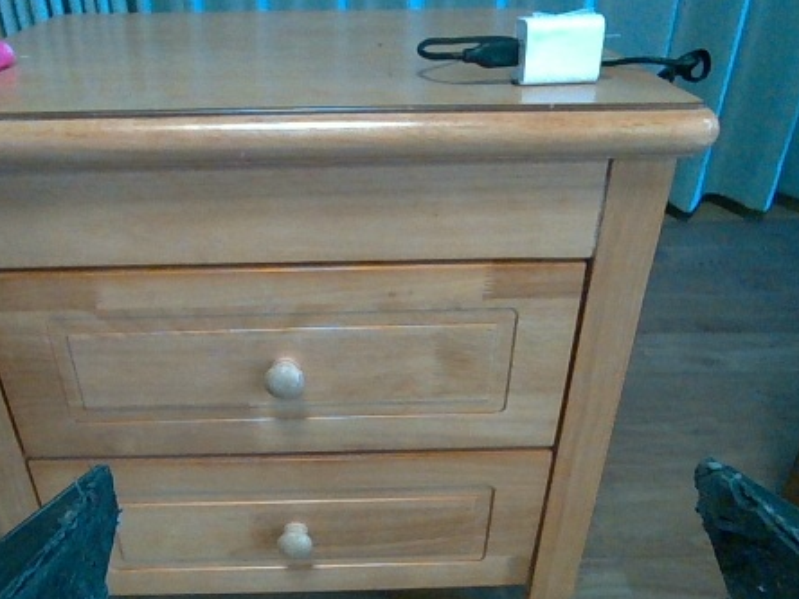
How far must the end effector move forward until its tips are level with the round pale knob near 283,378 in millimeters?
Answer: 297
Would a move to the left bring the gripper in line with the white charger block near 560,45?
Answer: nope
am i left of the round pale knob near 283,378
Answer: nope
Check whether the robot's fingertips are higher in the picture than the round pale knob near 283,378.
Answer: nope
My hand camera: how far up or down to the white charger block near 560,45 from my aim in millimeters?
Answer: up: 2
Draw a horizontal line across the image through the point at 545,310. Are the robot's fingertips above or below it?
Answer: below
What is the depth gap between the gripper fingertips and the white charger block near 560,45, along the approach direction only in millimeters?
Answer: 363
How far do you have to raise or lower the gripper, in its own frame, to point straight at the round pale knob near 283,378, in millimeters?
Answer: down: 186
